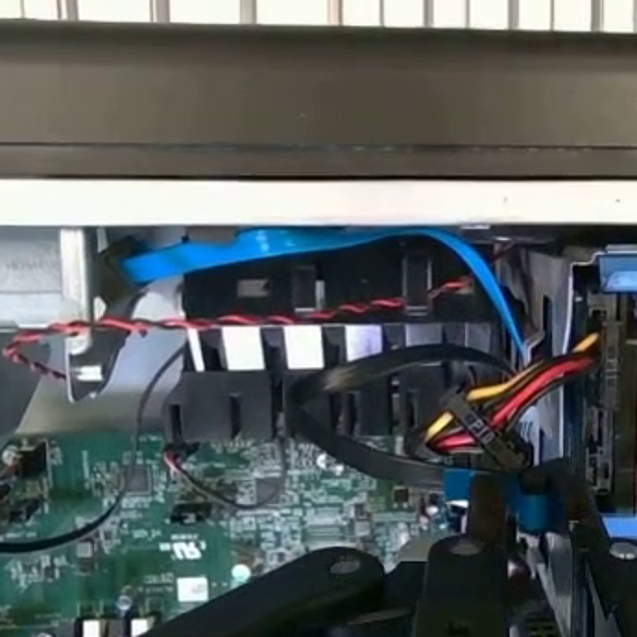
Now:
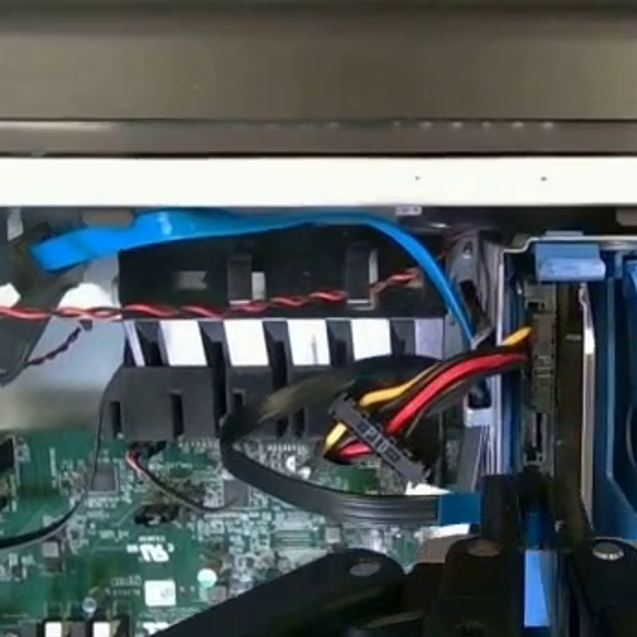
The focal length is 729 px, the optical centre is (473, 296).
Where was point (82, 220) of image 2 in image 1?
[185, 238]
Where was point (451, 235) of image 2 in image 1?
[501, 246]
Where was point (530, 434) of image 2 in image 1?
[592, 429]
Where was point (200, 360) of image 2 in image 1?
[258, 365]
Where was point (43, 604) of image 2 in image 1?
[76, 604]
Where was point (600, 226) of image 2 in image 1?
out of view
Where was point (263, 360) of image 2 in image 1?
[318, 364]
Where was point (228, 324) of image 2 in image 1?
[287, 330]
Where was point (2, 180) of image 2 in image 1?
[117, 200]
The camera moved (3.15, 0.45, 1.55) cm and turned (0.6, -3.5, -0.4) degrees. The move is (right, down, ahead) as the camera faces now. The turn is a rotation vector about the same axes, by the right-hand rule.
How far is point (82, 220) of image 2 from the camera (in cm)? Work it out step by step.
Match in image 1: (185, 238)
Lens distortion: small
Without the rotation = (185, 238) rotated by (-0.6, 3.5, 0.4) degrees = (236, 245)
Disparity in x = 236 - 82 = 154 px
Pixels from centre = 236 - 473 = -237 px
Depth = (focal length × move right - pixels from centre × move ahead) / disparity = (729 × 3.15 - (-237) × 1.55) / 154 = (2296.35 - (-367.35)) / 154 = 2663.7 / 154 = 17.3 cm
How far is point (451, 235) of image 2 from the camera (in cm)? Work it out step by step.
Match in image 1: (501, 246)
Lens distortion: small
Without the rotation = (501, 246) rotated by (-0.6, 3.5, 0.4) degrees = (546, 254)
Disparity in x = 546 - 451 = 95 px
Pixels from centre = 546 - 473 = 73 px
Depth = (focal length × move right - pixels from centre × move ahead) / disparity = (729 × 3.15 - 73 × 1.55) / 95 = (2296.35 - 113.15) / 95 = 2183.2 / 95 = 23.0 cm
